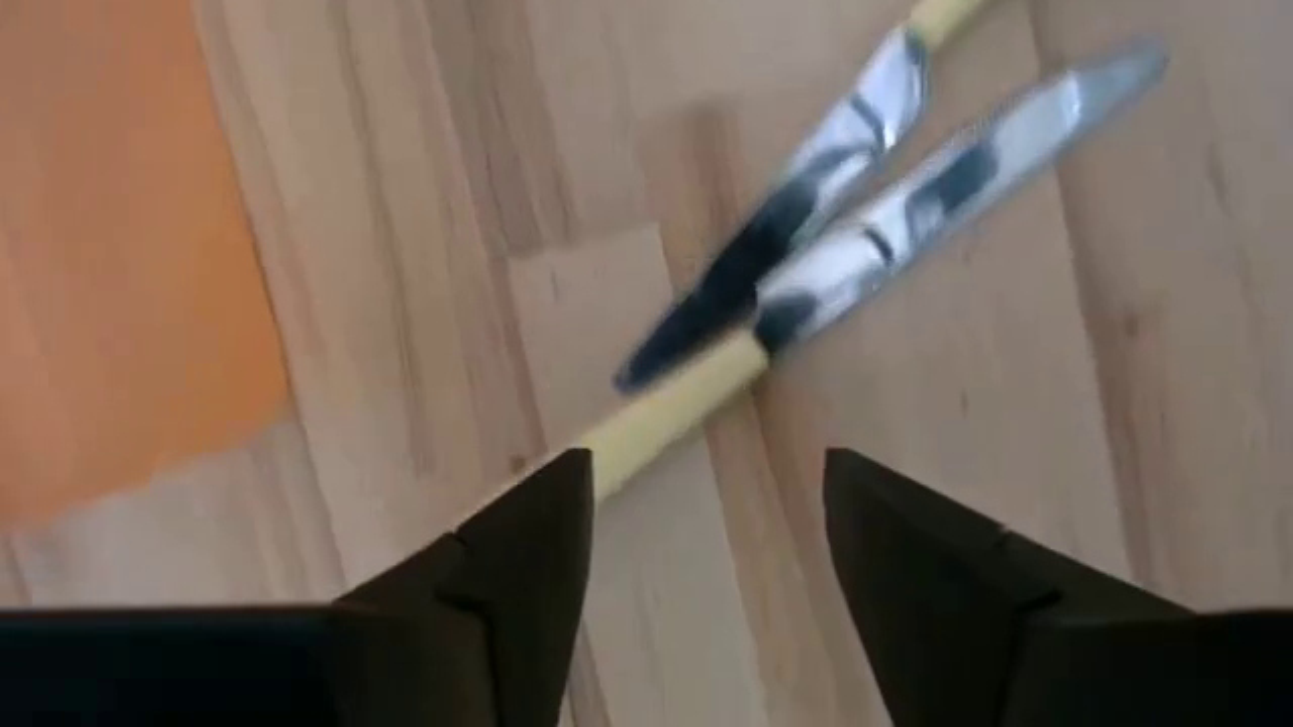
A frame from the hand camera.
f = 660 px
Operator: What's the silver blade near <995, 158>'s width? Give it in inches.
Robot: About 0.7 inches.
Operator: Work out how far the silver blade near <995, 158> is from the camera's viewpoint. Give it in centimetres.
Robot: About 15.1 centimetres.
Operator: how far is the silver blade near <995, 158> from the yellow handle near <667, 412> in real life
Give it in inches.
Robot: About 3.9 inches.
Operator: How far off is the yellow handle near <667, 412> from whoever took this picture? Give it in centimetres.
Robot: About 17.0 centimetres.
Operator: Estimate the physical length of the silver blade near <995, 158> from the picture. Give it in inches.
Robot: About 4.2 inches.
